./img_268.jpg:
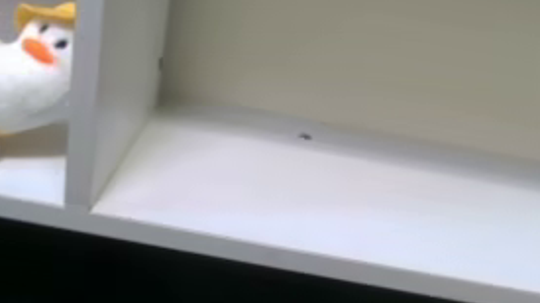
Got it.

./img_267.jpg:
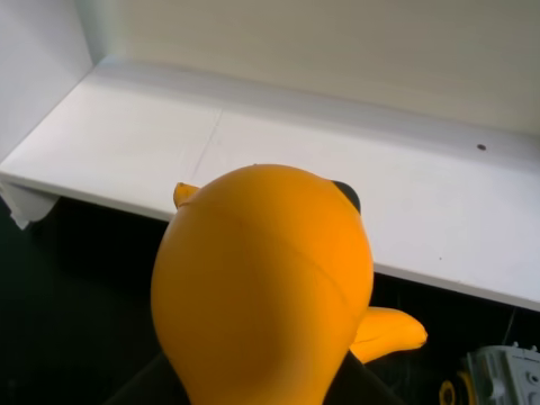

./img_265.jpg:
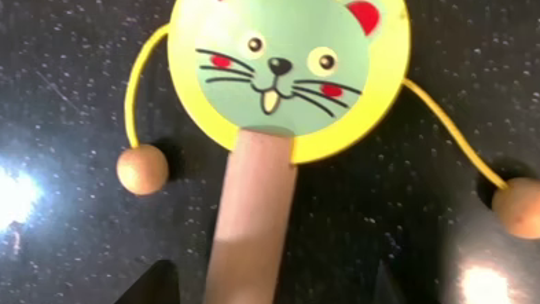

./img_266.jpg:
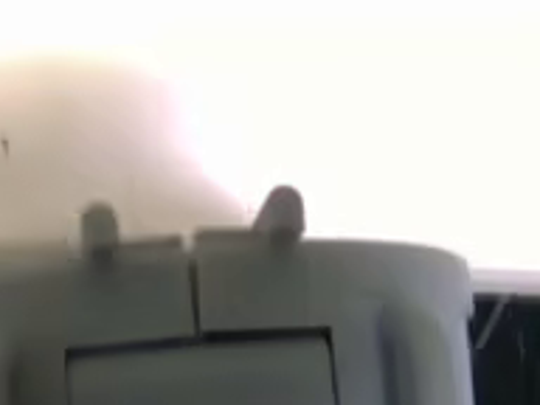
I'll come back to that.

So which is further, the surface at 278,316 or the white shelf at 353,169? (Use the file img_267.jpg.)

white shelf at 353,169

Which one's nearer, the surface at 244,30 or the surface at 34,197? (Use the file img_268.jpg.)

surface at 34,197

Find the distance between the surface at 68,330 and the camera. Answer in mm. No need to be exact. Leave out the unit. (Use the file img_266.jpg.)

70

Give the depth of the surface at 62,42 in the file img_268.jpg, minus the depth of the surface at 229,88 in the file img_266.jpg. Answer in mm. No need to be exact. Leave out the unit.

171

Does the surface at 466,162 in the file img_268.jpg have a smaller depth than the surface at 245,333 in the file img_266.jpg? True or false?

False.

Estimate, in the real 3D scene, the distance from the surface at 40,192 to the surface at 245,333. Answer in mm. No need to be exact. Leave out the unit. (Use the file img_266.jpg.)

82

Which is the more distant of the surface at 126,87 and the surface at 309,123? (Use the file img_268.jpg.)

surface at 309,123

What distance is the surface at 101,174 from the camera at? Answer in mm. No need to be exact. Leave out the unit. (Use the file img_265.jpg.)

111

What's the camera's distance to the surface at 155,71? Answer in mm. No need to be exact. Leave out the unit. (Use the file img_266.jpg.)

155

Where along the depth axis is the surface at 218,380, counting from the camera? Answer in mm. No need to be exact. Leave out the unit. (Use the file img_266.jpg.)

69

